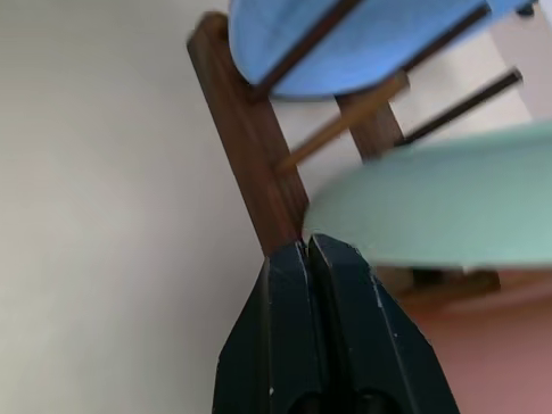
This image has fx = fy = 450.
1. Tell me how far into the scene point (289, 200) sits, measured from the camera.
around 21.4 cm
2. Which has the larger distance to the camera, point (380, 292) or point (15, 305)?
point (15, 305)
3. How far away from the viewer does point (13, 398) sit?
around 14.2 cm
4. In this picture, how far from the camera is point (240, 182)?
around 21.8 cm
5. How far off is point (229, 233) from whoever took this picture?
around 21.3 cm
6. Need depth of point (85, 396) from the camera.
around 15.4 cm
